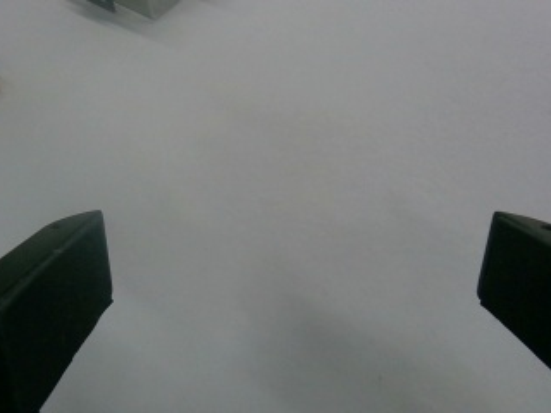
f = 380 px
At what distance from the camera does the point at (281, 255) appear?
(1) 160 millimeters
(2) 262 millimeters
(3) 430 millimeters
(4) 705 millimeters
(1) 160 millimeters
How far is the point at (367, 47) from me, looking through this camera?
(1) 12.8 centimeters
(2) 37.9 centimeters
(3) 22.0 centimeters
(3) 22.0 centimeters
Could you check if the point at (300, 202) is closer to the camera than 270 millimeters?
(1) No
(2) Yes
(2) Yes
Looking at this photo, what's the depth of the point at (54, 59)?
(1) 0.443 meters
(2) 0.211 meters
(2) 0.211 meters
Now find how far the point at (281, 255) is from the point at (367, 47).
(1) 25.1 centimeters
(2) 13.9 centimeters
(2) 13.9 centimeters
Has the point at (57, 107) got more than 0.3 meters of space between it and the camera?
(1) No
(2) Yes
(1) No
